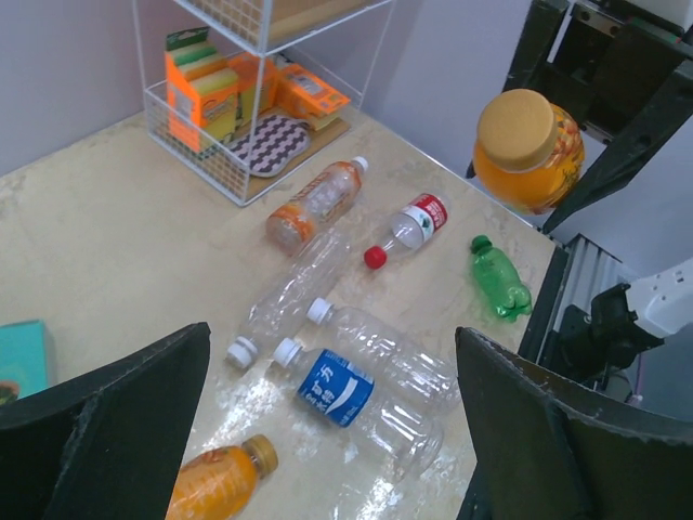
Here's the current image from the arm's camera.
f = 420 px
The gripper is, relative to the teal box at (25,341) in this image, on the right.
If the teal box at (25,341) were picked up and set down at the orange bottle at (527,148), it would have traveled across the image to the right.
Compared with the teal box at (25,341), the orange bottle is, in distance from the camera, closer.
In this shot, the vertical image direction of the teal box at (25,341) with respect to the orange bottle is down.
